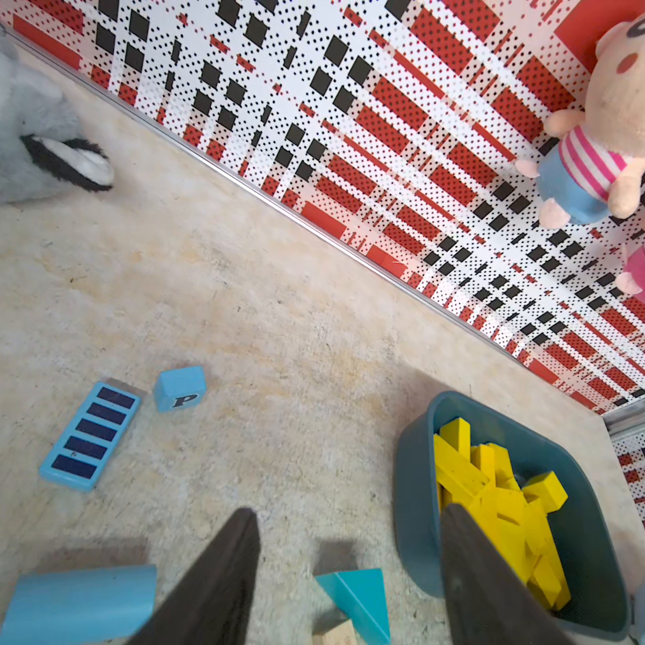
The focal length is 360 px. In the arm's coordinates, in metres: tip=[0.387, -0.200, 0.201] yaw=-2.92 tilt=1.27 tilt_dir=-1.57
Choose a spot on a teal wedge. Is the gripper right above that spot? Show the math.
Teal wedge: at (357, 597)
Where the gripper would land: (169, 603)
Gap right in the picture ≈ 0.112 m
Gap up in the picture ≈ 0.006 m
Picture right, in the arm's axes = (cos(yaw), sin(yaw)) = (cos(-2.92), sin(-2.92)) = (-0.976, -0.220)
Picture up, in the arm's axes = (-sin(yaw), cos(yaw)) = (0.220, -0.976)
Move = gap right * picture right + gap up * picture up = 0.112 * (-0.976, -0.220) + 0.006 * (0.220, -0.976) = (-0.108, -0.030) m
New position = tip + move = (0.387, -0.200) + (-0.108, -0.030) = (0.279, -0.230) m
Length of the move = sqrt((-0.108)^2 + (-0.030)^2) = 0.112 m
Lined up (within 0.02 m)? 0.112 >= 0.02, so no
